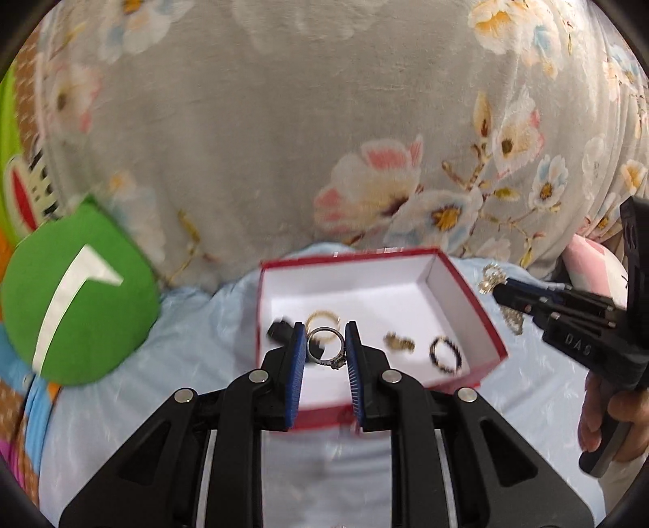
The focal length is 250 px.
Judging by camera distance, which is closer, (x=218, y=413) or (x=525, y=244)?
(x=218, y=413)

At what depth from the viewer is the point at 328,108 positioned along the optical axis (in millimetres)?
285

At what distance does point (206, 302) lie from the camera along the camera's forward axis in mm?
427

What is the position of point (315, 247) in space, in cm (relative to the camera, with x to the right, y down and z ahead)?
(-1.7, -2.9, 45.2)

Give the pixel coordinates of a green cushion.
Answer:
(81, 293)

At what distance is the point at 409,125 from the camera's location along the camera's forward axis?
0.311 m

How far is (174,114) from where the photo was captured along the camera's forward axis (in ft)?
0.815

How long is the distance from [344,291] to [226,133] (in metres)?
0.336

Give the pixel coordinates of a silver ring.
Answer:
(326,345)

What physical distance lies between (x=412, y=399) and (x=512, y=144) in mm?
506

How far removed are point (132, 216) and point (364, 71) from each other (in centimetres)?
42.5

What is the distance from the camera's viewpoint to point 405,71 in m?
0.252

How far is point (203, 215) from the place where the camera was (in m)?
0.367

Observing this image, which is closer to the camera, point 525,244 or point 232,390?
point 232,390

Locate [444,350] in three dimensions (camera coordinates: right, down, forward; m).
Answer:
(0.199, 0.144, 0.364)

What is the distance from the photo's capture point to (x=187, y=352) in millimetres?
344

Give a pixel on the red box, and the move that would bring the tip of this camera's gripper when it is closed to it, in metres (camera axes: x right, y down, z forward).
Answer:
(479, 320), offset (0.239, 0.053, 0.195)

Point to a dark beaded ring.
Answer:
[446, 353]

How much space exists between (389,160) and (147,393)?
527mm

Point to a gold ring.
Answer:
(322, 319)

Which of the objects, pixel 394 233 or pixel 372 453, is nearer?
pixel 372 453

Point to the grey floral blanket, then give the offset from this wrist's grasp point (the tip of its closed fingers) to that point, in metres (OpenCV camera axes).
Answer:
[243, 142], offset (-0.112, -0.202, 0.173)

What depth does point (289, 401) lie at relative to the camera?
2.73 inches
